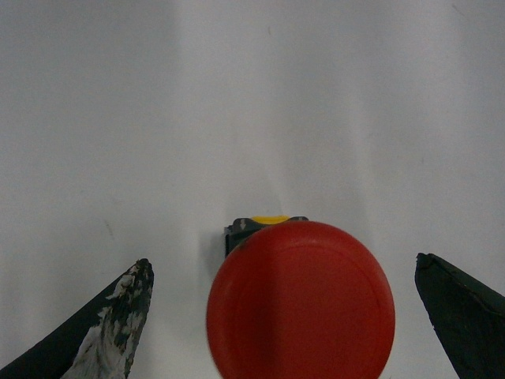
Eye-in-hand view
lens-to-red button distance ... 2.6 in
